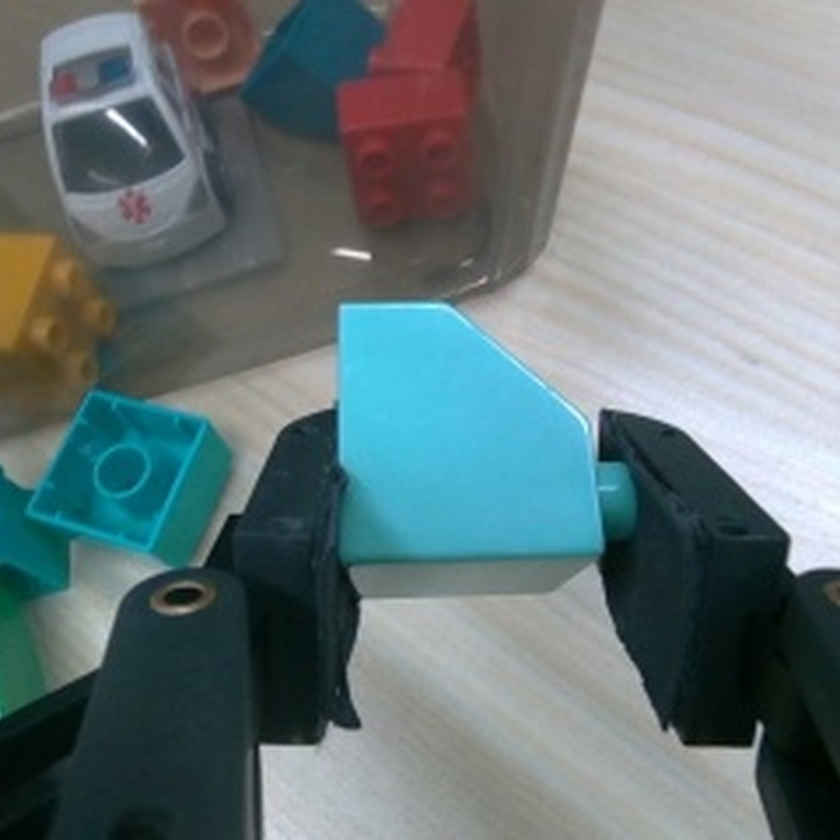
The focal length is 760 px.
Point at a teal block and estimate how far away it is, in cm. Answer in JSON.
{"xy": [470, 516], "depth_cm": 8.5}
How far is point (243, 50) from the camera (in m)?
0.115
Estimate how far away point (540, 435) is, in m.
0.088
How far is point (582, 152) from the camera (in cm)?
22.3
